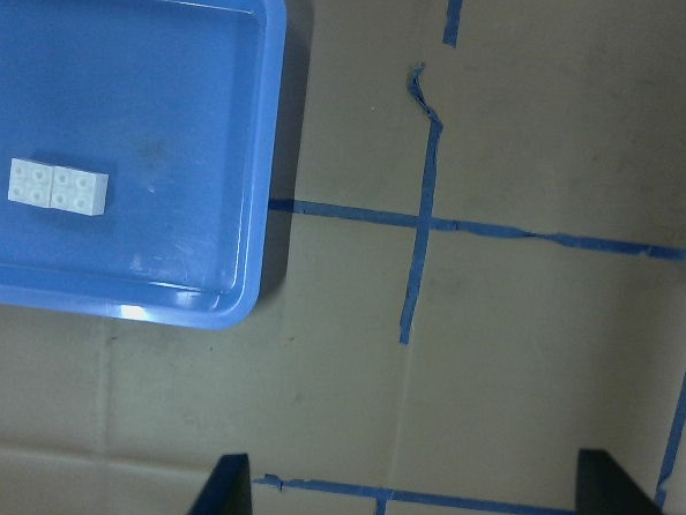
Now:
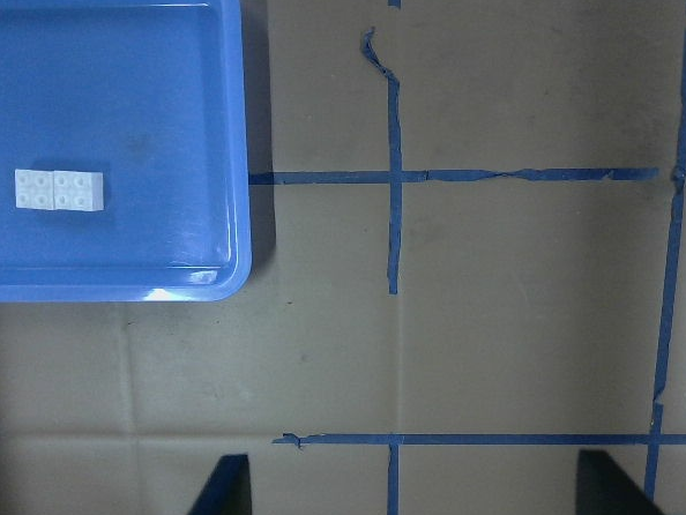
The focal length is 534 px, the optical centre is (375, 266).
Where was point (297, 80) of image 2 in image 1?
[334, 106]
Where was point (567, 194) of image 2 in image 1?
[600, 265]
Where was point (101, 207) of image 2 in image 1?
[101, 211]
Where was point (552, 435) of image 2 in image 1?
[547, 510]
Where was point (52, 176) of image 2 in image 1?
[52, 171]
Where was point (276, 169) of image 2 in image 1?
[298, 196]
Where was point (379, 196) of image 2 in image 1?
[403, 240]
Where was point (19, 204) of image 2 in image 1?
[11, 197]
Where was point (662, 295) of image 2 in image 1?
[681, 381]
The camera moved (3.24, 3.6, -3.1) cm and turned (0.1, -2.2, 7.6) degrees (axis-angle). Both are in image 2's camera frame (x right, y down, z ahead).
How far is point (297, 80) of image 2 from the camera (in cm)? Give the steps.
In image 1: (334, 106)
Lens distortion: small
Without the rotation = (334, 106) rotated by (-0.1, 2.2, -7.6) degrees = (334, 113)
Parallax in x = 334 - 297 = 37 px
Pixels from centre = 334 - 375 = -41 px
Depth = (focal length * move right - pixels from centre * move ahead) / parallax = (534 * 3.24 - (-41) * (-3.1)) / 37 = (1730.16 - 127.1) / 37 = 1603.06 / 37 = 43.3 cm
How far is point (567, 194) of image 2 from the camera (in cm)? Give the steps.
In image 1: (600, 265)
Lens distortion: small
Without the rotation = (600, 265) rotated by (-0.1, 2.2, -7.6) degrees = (622, 234)
Parallax in x = 622 - 567 = 55 px
Pixels from centre = 622 - 375 = 247 px
Depth = (focal length * move right - pixels from centre * move ahead) / parallax = (534 * 3.24 - 247 * (-3.1)) / 55 = (1730.16 - (-765.7)) / 55 = 2495.86 / 55 = 45.4 cm
